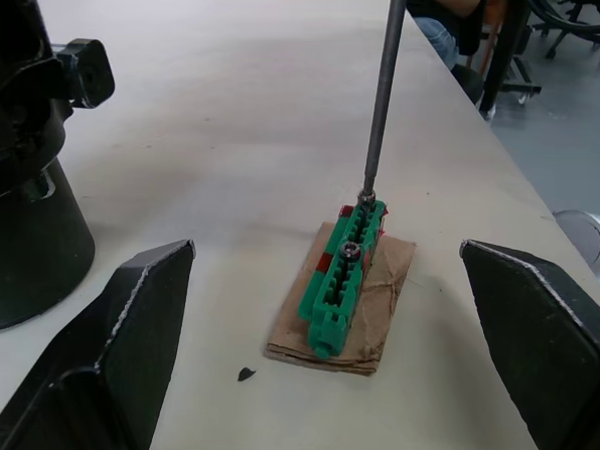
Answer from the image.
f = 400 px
Question: Now find how far the green-topped block near (344,278) is from the spot at (34,213). Measure in mm. Use a full sentence.
Answer: Measured in 3D, the distance from the spot at (34,213) to the green-topped block near (344,278) is 75 millimetres.

Question: Identify the one closer to the camera: the spot at (472,132) or the spot at (120,243). Use a full sentence.
Answer: When the spot at (472,132) and the spot at (120,243) are compared by distance to the camera, the closer is the spot at (120,243).

Question: Can you measure the spot at (194,315) to the spot at (499,340) in mm? Use a full sentence.
Answer: A straight line from the spot at (194,315) to the spot at (499,340) would be 71 millimetres long.

Question: Measure how far the spot at (306,366) and the spot at (472,132) are from each other. Measure in mm. Use a full sentence.
Answer: The distance from the spot at (306,366) to the spot at (472,132) is 139 millimetres.

